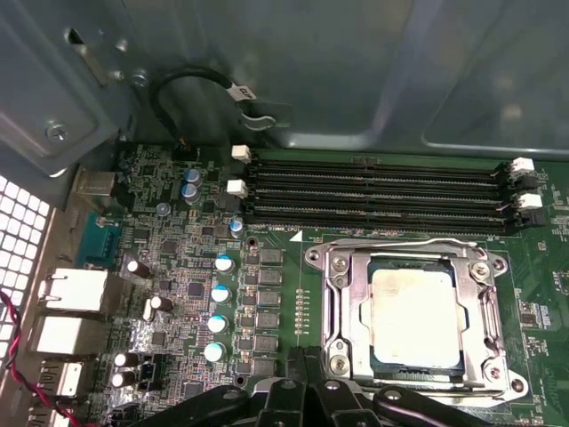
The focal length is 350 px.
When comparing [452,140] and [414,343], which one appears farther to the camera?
[452,140]

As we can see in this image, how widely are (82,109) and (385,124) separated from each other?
0.14 meters

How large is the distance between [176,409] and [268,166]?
12.9cm

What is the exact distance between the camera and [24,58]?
105 mm

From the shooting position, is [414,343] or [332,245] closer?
[414,343]

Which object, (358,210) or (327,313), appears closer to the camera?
(327,313)

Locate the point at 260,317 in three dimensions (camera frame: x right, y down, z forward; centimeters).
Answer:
(-1.1, 4.6, 16.6)

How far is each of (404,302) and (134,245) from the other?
0.455ft

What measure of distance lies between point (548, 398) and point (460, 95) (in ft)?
0.47

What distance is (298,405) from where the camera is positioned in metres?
0.10

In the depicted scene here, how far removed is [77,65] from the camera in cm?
12.1

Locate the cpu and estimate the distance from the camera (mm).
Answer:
(415, 316), 164 mm

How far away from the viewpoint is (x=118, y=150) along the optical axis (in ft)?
0.67

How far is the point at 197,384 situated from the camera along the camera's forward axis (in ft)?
0.53

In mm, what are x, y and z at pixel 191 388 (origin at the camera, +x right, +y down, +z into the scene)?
(-42, 78, 161)

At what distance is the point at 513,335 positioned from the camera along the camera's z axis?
168 mm

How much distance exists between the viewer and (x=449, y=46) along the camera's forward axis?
0.14m

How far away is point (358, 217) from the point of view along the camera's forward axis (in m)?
0.19
